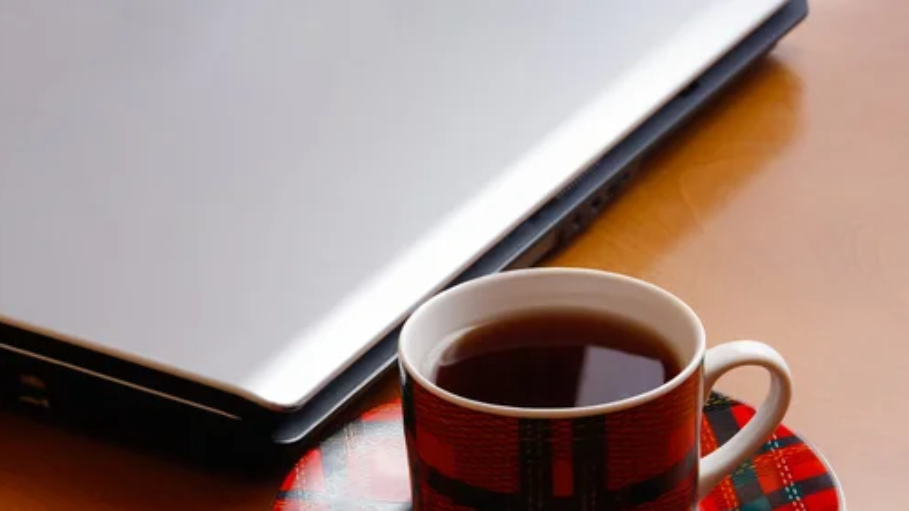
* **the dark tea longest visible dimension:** 5.9 cm
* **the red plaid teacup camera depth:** 54.8 cm
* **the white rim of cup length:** 7.6 cm
